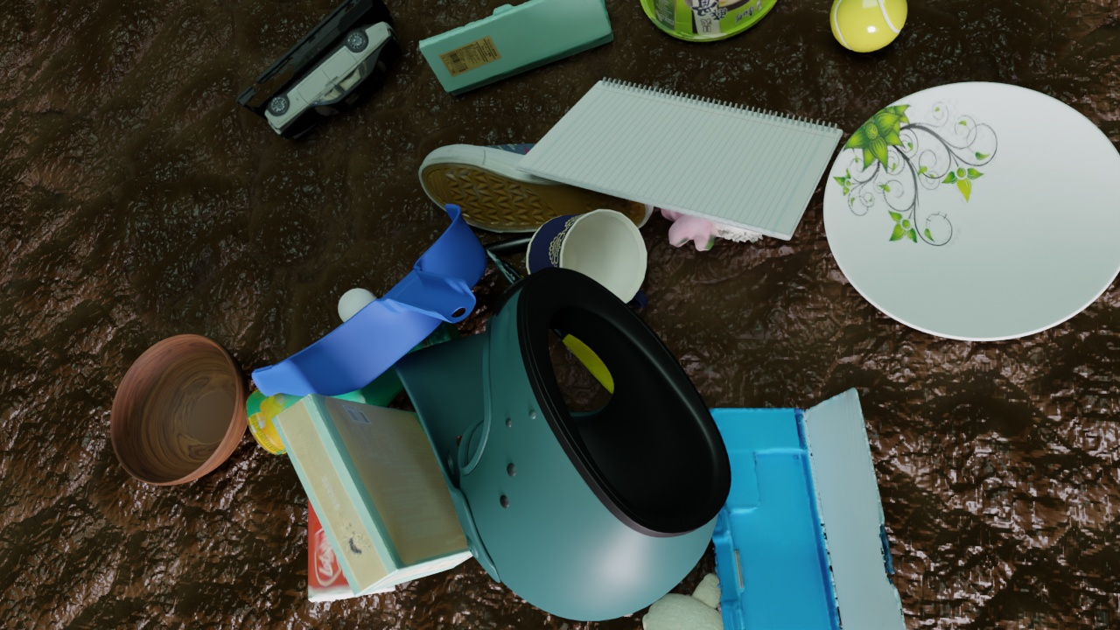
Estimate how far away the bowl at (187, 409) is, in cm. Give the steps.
Endpoints: (177, 335), (176, 484)
True size ≈ 14.9 cm
Size in pixels = √((177 - 176)² + (484 - 335)²) = 149 px
Focal length ≈ 800 px
Distance from the camera = focal length · true size / size in pixels = 800 · 14.9 / 149 = 80.0 cm
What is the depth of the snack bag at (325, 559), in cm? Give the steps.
Endpoints: (307, 504), (395, 589)
True size ≈ 11.2 cm
Size in pixels = √((395 - 307)² + (589 - 504)²) = 122 px
Distance from the camera = focal length · true size / size in pixels = 800 · 11.2 / 122 = 73.4 cm
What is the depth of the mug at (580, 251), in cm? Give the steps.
Endpoints: (531, 237), (646, 272)
True size ≈ 10.8 cm
Size in pixels = √((646 - 531)² + (272 - 237)²) = 120 px
Distance from the camera = focal length · true size / size in pixels = 800 · 10.8 / 120 = 72.0 cm
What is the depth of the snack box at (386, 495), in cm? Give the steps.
Endpoints: (313, 395), (402, 583)
True size ≈ 16.7 cm
Size in pixels = √((402 - 313)² + (583 - 395)²) = 208 px
Distance from the camera = focal length · true size / size in pixels = 800 · 16.7 / 208 = 64.2 cm
